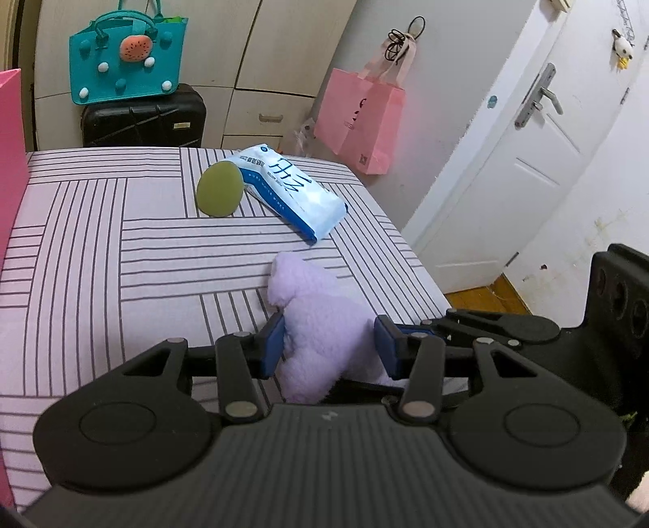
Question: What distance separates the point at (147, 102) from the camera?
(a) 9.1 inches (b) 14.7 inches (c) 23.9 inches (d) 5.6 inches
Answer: c

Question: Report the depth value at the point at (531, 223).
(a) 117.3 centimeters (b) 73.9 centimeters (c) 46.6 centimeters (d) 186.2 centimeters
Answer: a

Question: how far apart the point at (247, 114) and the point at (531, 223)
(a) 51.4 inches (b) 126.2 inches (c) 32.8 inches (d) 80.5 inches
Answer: a

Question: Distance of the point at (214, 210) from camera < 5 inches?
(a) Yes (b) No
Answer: b

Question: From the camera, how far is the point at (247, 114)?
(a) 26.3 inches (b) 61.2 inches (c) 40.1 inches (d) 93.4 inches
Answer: c

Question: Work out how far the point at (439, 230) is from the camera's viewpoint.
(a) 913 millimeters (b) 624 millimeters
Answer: a

